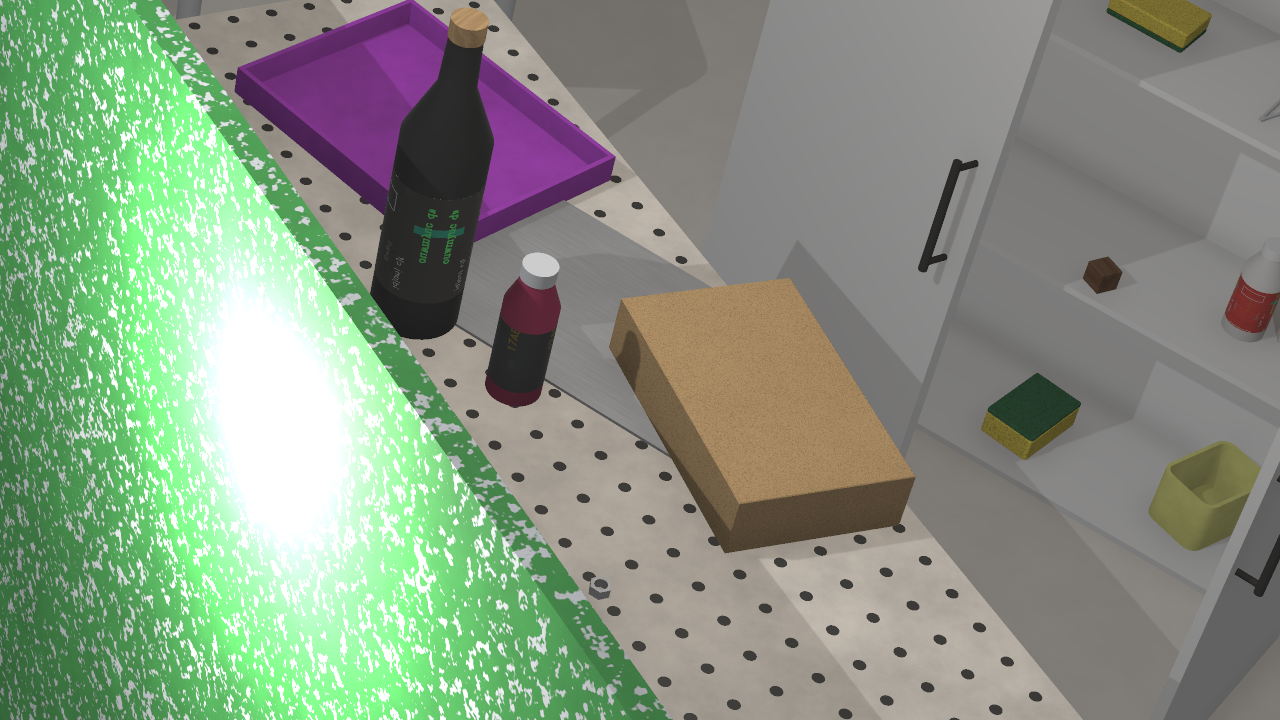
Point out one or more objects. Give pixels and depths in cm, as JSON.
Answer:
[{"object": "box", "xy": [760, 414], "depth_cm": 255.0}, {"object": "bottle", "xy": [525, 333], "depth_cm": 253.7}]

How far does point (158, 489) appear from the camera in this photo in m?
2.090

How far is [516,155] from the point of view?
2.835 metres

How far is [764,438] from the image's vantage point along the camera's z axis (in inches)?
99.56

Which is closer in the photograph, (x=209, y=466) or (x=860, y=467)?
(x=209, y=466)

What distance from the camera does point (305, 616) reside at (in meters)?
1.921

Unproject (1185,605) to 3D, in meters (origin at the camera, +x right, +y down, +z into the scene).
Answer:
(0.658, 0.296, 3.814)

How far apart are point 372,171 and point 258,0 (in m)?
1.651

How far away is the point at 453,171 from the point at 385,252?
4.55 inches

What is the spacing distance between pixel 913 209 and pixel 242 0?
1.184 m

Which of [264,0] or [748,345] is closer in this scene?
[748,345]

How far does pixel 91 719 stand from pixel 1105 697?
5.453ft

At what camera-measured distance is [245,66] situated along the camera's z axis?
110.82 inches

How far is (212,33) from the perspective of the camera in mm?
2888

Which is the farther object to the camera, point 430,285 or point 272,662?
point 430,285

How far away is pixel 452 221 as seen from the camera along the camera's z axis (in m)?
2.543

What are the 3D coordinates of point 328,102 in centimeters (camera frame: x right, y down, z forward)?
(-28.0, -23.1, 283.9)

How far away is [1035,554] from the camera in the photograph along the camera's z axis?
383.0 cm
